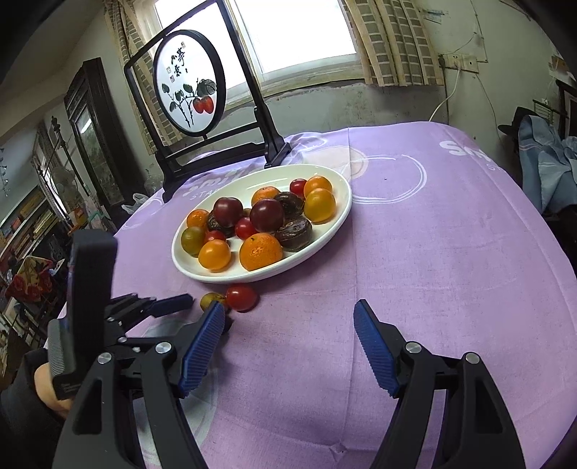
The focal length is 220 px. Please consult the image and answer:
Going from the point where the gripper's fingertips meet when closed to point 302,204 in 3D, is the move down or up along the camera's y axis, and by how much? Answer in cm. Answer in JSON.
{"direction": "up", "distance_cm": 8.7}

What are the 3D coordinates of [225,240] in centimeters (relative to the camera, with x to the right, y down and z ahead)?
(-8.4, -0.6, 28.2)

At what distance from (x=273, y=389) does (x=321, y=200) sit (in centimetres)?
20.2

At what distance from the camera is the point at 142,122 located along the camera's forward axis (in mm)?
890

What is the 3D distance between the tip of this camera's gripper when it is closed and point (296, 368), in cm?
6.6

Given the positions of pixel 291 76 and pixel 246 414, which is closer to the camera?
pixel 246 414

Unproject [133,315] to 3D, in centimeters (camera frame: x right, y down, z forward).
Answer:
(-14.9, 6.6, 16.5)

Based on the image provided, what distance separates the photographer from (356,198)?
28.8 cm

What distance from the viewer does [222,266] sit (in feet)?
0.816

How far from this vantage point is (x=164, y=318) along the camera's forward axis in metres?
0.233

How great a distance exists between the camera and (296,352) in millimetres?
167

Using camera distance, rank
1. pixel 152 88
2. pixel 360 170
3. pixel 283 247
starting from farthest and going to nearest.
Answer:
pixel 152 88 > pixel 360 170 > pixel 283 247

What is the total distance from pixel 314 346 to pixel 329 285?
0.063 metres

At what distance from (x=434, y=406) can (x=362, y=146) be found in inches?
17.12

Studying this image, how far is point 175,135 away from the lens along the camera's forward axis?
3.446 feet

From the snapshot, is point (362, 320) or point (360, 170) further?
point (360, 170)

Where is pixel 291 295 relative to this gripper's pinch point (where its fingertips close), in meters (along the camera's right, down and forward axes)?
(0.001, 0.011, 0.083)

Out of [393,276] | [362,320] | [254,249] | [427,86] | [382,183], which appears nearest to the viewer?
[362,320]

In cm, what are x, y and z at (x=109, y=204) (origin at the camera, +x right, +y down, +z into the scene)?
(-157.9, -36.5, 144.8)

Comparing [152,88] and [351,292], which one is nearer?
[351,292]

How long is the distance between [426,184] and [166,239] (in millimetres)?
452

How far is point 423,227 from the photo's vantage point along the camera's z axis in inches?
8.39

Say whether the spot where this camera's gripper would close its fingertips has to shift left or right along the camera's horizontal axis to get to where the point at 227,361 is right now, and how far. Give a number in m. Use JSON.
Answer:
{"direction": "left", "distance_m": 0.057}

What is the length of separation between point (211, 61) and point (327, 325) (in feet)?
1.575

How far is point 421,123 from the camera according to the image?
1.385 ft

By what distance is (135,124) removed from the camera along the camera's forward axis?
1.133m

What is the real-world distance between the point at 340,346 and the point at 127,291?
0.341 metres
